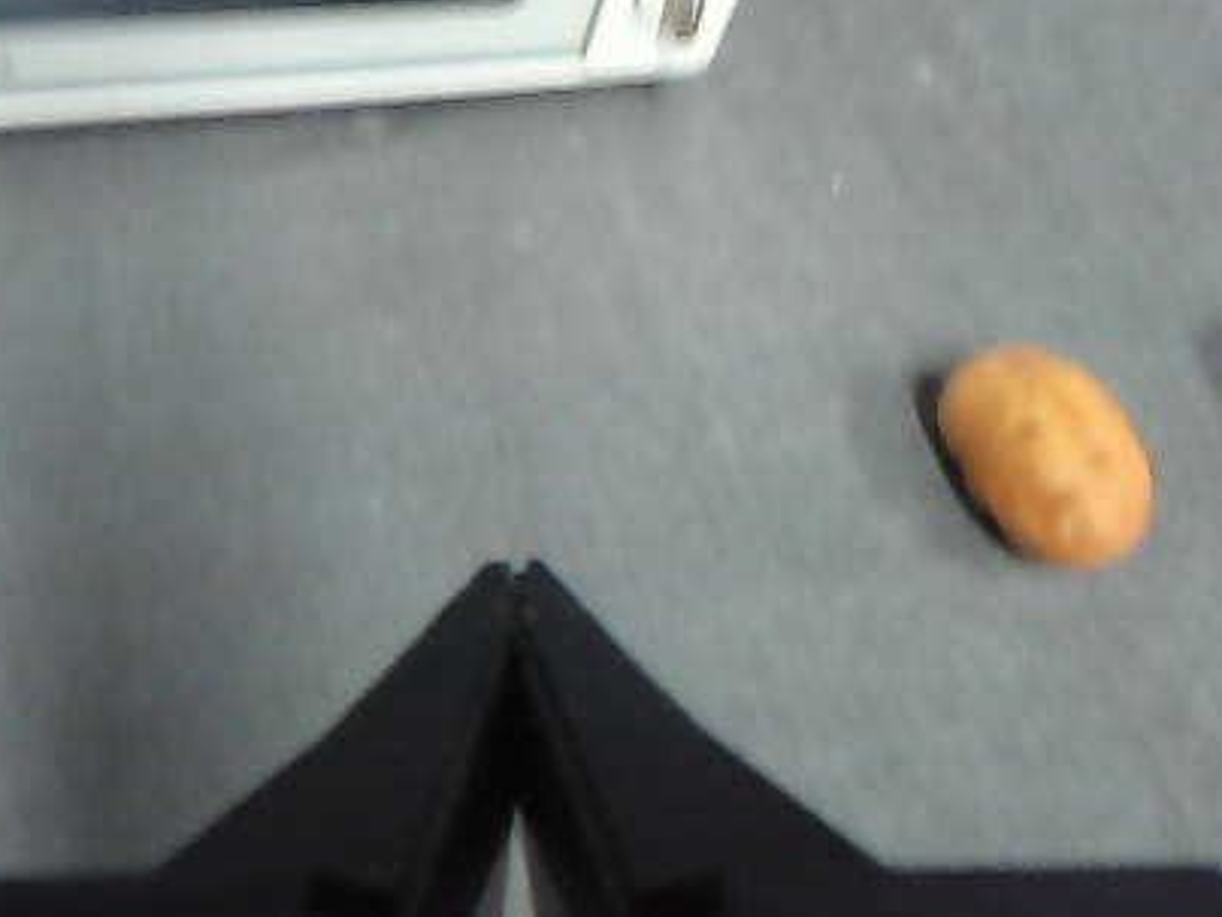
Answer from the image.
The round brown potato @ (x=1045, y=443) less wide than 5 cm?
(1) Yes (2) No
2
